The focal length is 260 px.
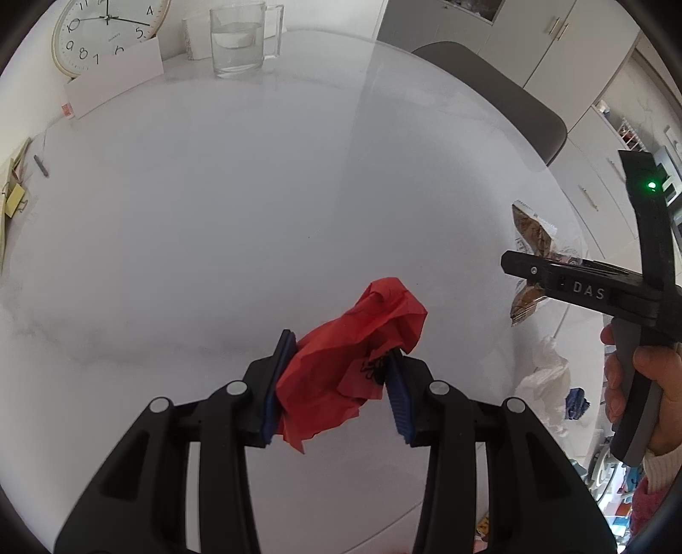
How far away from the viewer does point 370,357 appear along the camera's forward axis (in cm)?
9.3

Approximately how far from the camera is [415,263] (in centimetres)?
21.1

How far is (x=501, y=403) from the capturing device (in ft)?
0.573

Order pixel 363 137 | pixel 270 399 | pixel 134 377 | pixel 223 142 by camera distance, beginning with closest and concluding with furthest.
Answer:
pixel 270 399
pixel 134 377
pixel 223 142
pixel 363 137

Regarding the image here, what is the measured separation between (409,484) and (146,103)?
54.1 cm

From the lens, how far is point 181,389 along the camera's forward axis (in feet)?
0.469

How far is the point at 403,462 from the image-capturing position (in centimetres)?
14.8

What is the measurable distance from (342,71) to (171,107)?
0.276 meters

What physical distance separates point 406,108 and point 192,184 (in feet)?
1.003

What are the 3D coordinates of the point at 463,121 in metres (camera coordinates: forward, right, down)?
(0.340, 0.211, -0.259)

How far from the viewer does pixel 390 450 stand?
15.1cm

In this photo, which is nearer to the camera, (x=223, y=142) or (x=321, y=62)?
(x=223, y=142)

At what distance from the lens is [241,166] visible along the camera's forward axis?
0.221 m

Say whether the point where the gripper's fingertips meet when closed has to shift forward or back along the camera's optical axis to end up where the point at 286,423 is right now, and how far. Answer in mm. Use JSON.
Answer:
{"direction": "back", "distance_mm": 48}

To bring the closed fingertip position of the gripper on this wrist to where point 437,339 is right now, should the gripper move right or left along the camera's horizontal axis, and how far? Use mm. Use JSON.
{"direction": "right", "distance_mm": 79}

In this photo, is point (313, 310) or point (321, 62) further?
point (321, 62)

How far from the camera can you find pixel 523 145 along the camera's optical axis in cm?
37.1

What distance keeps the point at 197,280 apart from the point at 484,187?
12.72 inches

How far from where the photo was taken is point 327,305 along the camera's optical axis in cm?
18.4

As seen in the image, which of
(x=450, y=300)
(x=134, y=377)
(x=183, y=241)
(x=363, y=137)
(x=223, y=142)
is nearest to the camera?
(x=134, y=377)

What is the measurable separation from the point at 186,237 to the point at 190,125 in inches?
6.41

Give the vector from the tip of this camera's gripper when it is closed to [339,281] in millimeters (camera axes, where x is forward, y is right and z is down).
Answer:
(62, 3, -32)

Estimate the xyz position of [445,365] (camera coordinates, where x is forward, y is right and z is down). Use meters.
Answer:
(0.181, 0.084, 0.067)

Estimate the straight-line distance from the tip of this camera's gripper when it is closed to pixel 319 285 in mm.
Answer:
67

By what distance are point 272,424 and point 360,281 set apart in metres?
0.138

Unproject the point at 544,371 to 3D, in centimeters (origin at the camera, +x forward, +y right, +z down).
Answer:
(17.2, 18.9, 8.5)

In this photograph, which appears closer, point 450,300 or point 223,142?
point 450,300
